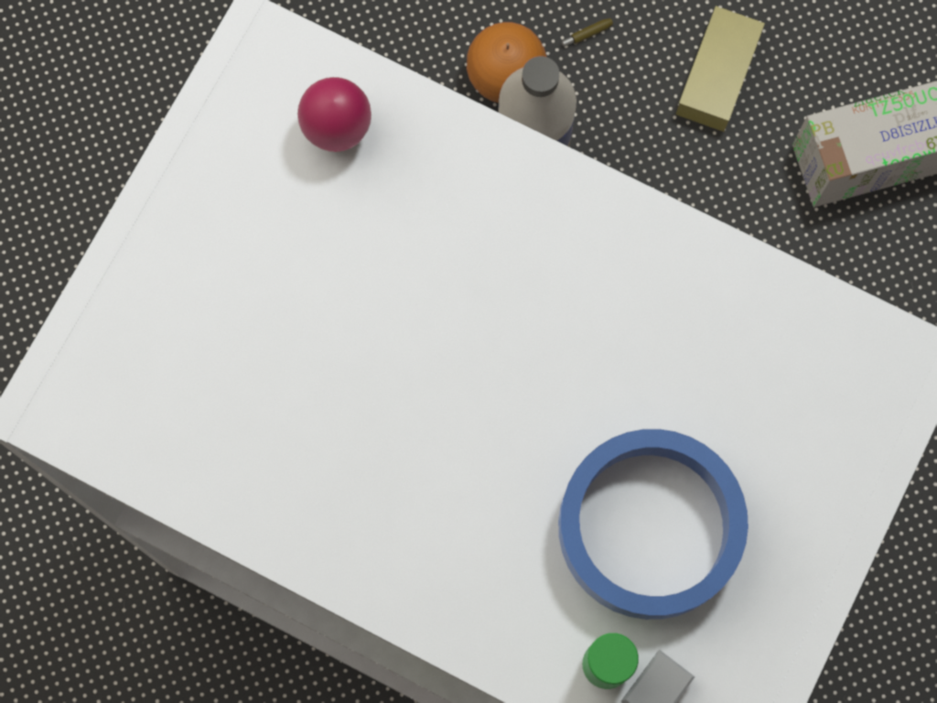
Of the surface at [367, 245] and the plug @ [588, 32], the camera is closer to the surface at [367, 245].
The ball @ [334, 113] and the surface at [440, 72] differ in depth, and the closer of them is the ball @ [334, 113].
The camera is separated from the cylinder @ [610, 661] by 906 mm.
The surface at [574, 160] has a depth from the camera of 1011 mm.
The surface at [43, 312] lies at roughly 1646 mm from the camera.
